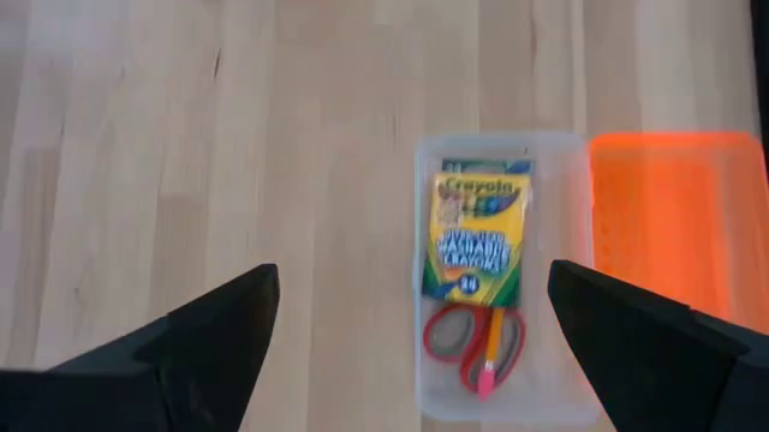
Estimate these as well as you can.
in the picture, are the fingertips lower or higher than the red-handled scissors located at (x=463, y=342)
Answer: higher
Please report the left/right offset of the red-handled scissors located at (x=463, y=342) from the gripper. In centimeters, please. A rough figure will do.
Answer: 5 centimeters right
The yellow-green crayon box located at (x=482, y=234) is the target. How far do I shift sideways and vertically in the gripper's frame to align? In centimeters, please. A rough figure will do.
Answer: 6 centimeters right, 6 centimeters down
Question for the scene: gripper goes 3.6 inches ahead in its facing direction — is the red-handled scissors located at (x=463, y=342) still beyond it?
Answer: yep
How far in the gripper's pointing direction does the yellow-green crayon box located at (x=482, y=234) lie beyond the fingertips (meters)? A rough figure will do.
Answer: 0.17 meters
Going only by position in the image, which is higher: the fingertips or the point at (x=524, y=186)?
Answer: the point at (x=524, y=186)
